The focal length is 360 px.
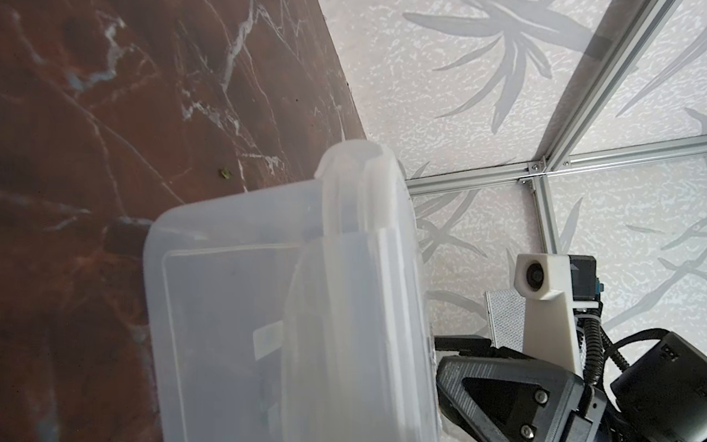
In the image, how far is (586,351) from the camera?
0.246 metres

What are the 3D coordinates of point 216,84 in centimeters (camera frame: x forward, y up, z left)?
(17.3, 5.7, 6.2)

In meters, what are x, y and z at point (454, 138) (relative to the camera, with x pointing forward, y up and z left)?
(0.754, 0.153, -0.206)

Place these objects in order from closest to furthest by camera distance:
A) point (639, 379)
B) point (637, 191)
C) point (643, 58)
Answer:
point (639, 379), point (643, 58), point (637, 191)

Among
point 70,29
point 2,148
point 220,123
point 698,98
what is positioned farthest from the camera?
point 698,98

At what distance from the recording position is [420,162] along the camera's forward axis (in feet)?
2.739

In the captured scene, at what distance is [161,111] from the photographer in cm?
13.2

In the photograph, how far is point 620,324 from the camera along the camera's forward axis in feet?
2.424

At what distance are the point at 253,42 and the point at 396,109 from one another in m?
0.460

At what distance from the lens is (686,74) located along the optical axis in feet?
1.994

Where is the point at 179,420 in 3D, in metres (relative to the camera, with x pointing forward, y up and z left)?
(0.111, -0.059, 0.055)

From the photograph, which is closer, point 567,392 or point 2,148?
point 2,148

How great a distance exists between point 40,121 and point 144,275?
4.5cm

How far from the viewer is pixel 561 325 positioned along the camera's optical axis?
0.245 metres

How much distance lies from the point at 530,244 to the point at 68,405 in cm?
89.5

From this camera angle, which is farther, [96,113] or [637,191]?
[637,191]

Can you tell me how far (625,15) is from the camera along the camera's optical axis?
50.0 cm

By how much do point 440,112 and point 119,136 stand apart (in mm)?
619

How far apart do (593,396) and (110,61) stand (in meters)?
0.276

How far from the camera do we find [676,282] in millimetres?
743

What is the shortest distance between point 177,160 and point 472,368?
0.185 meters

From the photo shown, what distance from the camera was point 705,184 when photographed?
78.1 centimetres

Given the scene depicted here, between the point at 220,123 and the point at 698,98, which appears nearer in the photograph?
the point at 220,123
